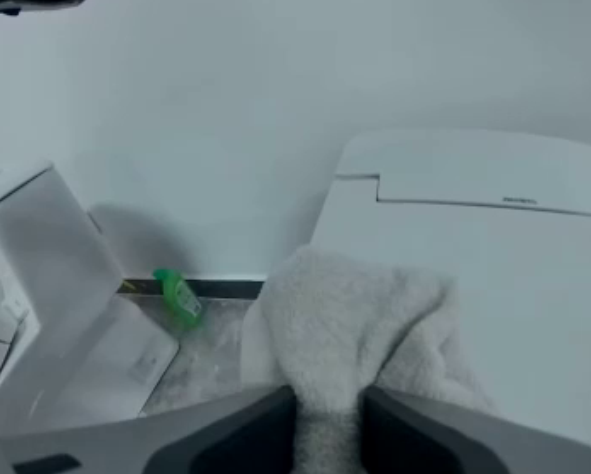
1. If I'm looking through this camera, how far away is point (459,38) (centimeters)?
30.1 centimeters.
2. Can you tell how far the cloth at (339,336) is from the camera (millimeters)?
102 millimeters.
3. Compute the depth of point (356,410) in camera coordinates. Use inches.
3.4 inches.
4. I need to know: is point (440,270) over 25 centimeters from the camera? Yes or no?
No.
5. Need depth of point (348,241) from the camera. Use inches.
7.8 inches.
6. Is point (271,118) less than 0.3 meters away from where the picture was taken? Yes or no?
No.
